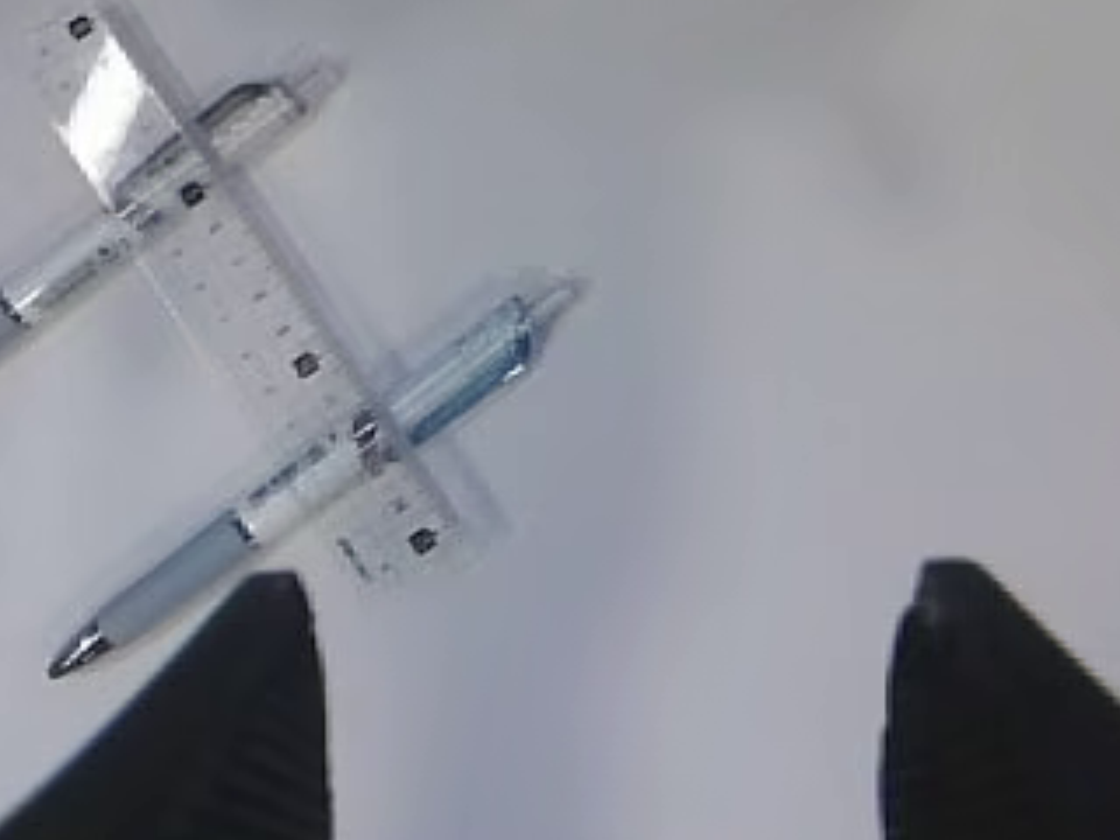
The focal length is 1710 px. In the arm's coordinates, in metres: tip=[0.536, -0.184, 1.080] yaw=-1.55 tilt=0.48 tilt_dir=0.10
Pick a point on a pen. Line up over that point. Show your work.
Pen: at (488, 358)
Where the gripper would land: (616, 419)
Gap right in the image ≈ -0.031 m
Gap up in the image ≈ 0.016 m
Image right, in the arm's axes = (cos(yaw), sin(yaw)) = (cos(-1.55), sin(-1.55)) = (0.021, -1.000)
Image up, in the arm's axes = (-sin(yaw), cos(yaw)) = (1.000, 0.021)
Move = gap right * image right + gap up * image up = -0.031 * (0.021, -1.000) + 0.016 * (1.000, 0.021) = (0.015, 0.031) m
Goal = tip + move = (0.536, -0.184) + (0.015, 0.031) = (0.551, -0.153) m
Distance to move = sqrt(0.015^2 + 0.031^2) = 0.034 m
Lined up to begin with (within 0.02 m)? 0.034 >= 0.02, so no
